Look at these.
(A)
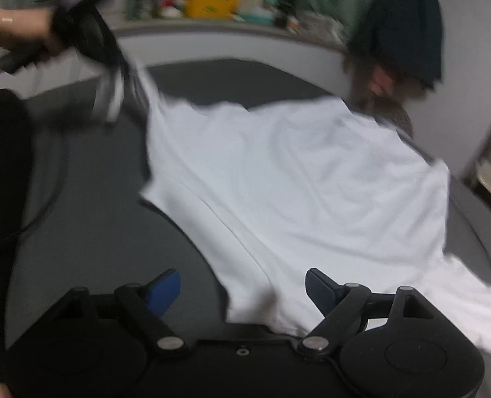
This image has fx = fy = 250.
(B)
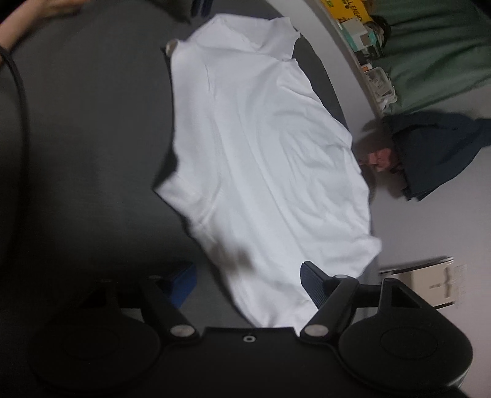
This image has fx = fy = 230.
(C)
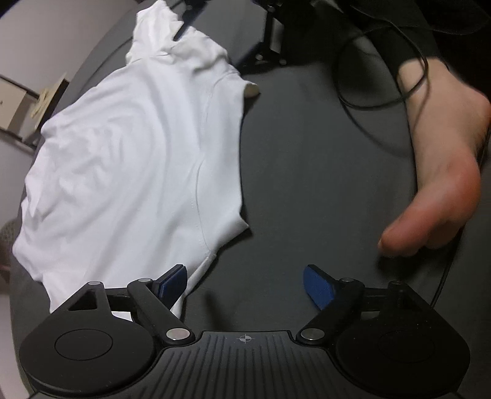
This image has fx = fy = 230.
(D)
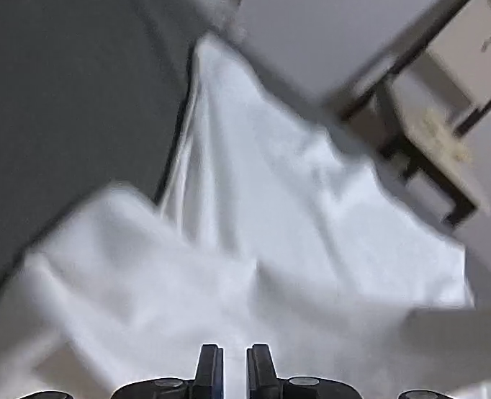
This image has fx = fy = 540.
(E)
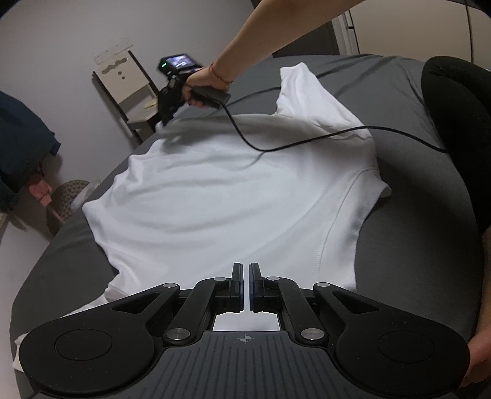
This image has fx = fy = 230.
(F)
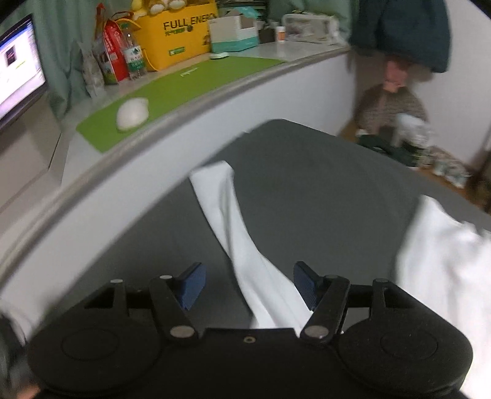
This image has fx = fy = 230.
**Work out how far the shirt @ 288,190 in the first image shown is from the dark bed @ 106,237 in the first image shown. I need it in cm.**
22.7

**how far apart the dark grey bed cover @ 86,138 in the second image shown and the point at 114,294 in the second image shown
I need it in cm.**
8.4

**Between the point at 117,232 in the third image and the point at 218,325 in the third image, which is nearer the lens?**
point at 218,325 in the third image

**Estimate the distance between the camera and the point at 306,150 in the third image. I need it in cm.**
18.4

